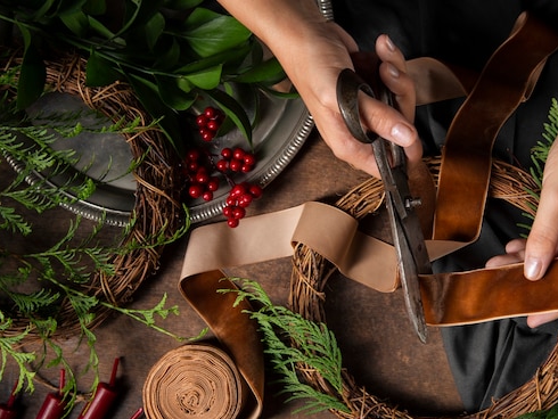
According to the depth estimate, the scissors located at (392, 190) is 856 millimeters from the camera.
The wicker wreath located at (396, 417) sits 989 millimeters from the camera.
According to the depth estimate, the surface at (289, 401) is 1046 millimeters from the camera.
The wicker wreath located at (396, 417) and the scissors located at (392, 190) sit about 241 millimeters from each other.
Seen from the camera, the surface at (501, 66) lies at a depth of 988 millimeters.
